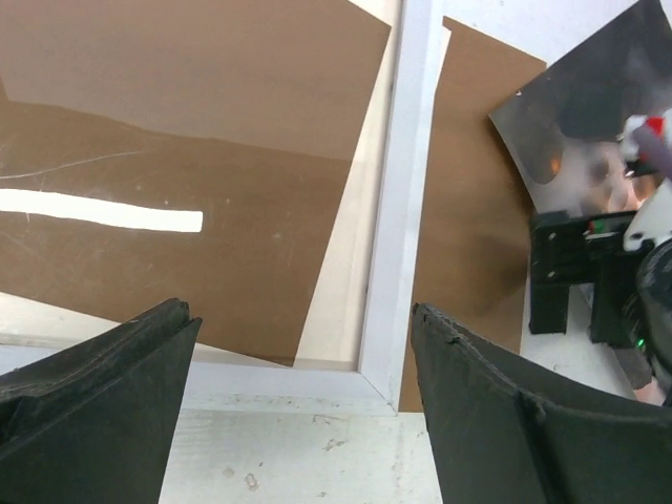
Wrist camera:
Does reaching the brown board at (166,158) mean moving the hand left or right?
The answer is left.
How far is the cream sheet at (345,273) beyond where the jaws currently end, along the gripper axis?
4.3 inches or so.
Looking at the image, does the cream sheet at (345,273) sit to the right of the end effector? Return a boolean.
true
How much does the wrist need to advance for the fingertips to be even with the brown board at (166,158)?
I'd say 5.3 inches.
